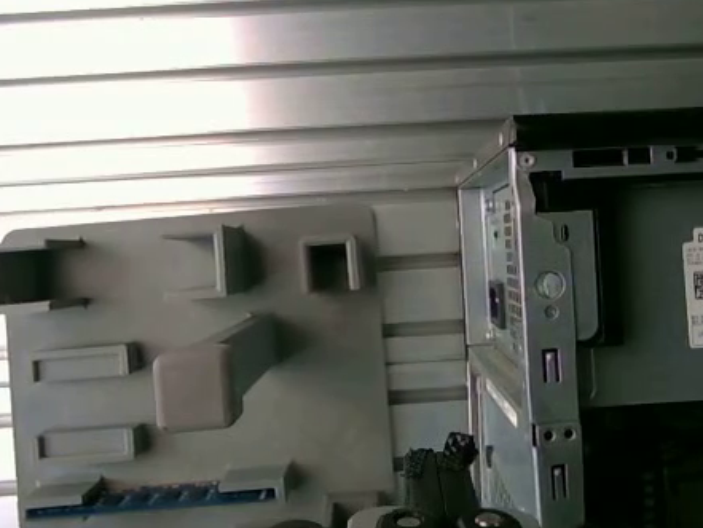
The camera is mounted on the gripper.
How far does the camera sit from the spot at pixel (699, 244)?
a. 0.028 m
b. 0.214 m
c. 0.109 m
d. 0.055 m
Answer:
b.
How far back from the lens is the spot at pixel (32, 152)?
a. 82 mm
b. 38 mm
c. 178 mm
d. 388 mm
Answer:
d.
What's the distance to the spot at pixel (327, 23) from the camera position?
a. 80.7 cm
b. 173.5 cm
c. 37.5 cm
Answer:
c.
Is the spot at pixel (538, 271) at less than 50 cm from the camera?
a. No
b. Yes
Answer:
b.
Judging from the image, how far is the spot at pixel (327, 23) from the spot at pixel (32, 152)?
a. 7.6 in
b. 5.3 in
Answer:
a.
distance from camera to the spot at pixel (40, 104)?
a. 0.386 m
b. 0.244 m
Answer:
a.
